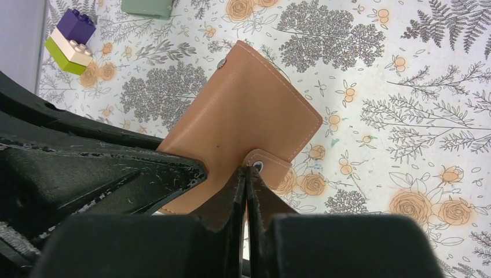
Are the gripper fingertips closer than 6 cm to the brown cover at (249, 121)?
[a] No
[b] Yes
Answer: b
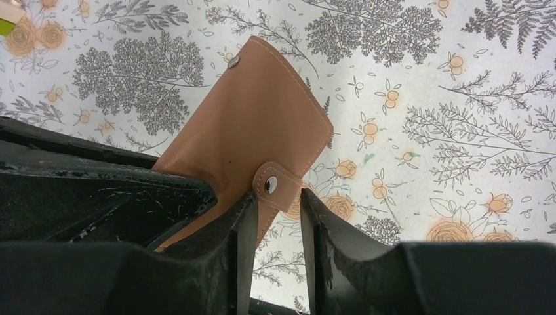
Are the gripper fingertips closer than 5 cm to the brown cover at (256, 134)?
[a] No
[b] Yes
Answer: b
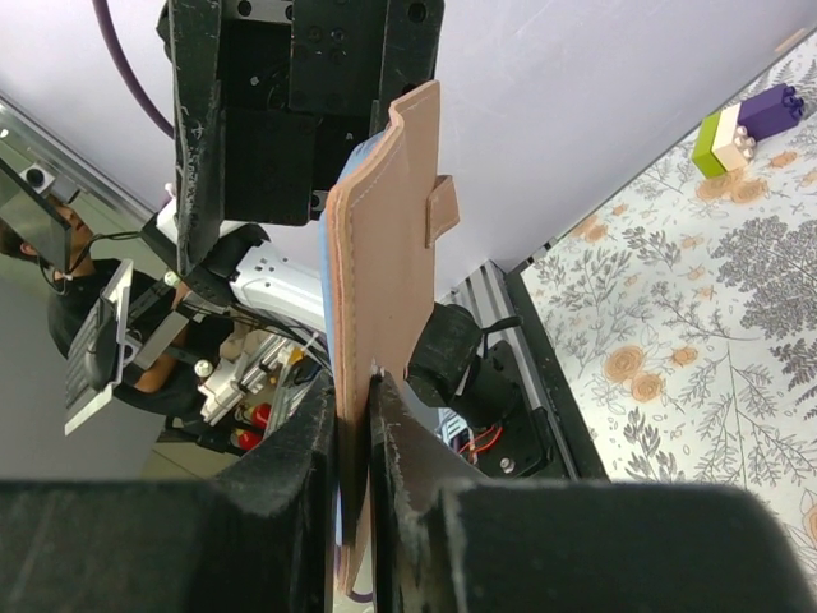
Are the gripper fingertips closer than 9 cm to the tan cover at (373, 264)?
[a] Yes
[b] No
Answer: a
